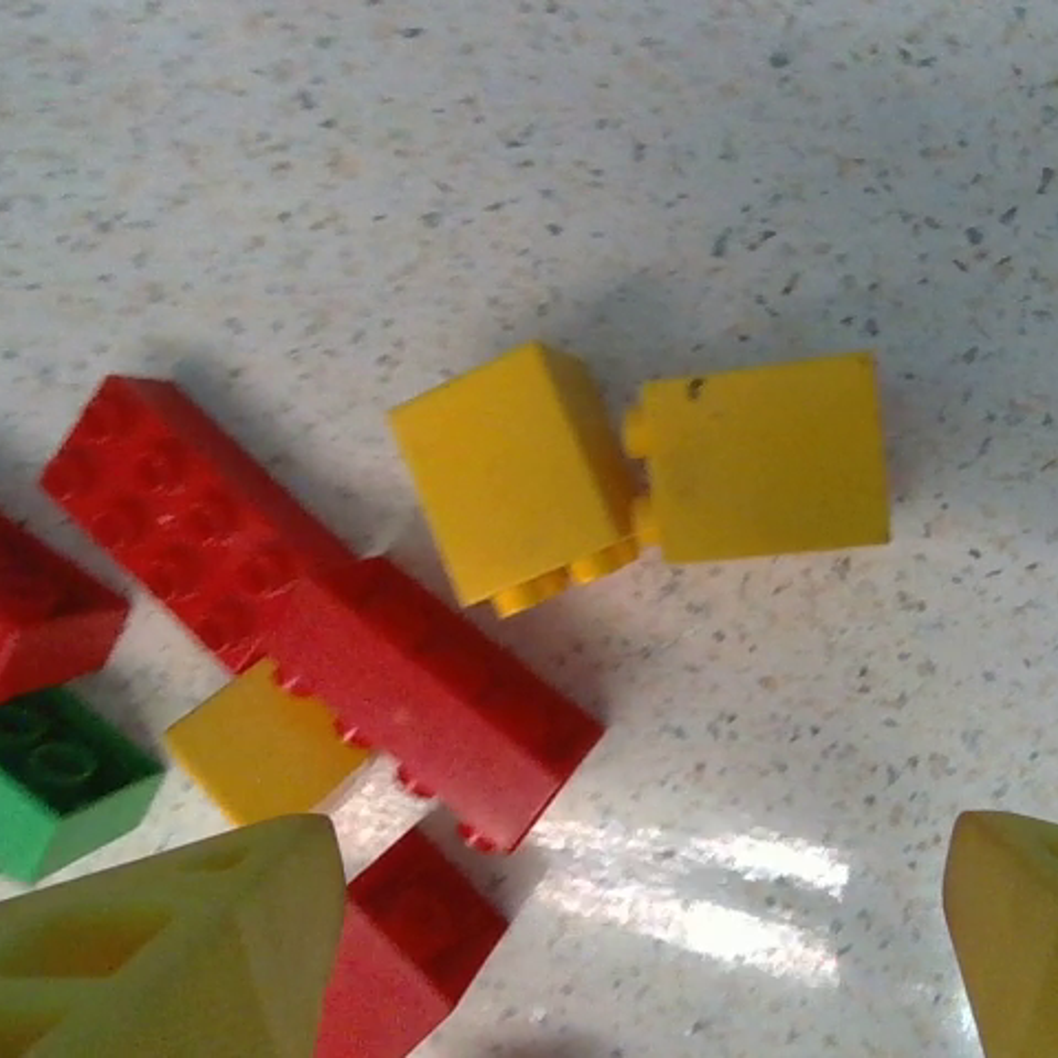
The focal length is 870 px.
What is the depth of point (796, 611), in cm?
17.4
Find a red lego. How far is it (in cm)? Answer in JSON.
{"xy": [16, 618], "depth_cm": 18.0}
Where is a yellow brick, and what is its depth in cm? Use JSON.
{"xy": [765, 457], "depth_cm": 14.2}
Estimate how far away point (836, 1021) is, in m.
0.179
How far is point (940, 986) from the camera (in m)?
0.174
